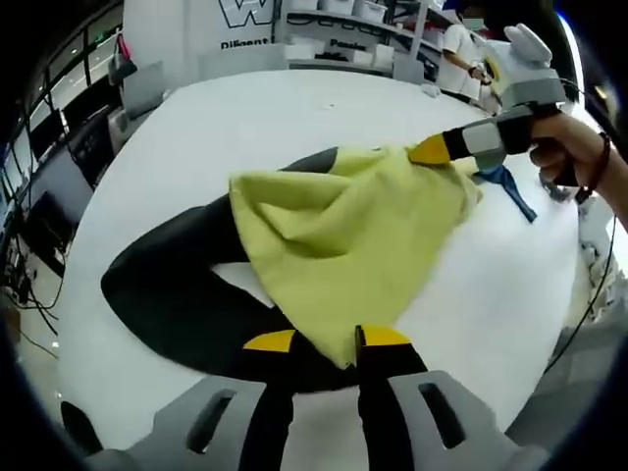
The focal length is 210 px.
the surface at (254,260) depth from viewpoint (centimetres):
13
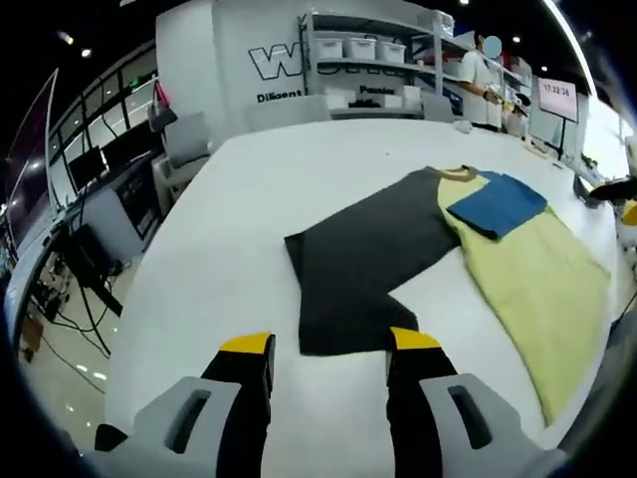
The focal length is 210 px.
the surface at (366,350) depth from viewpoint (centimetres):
14
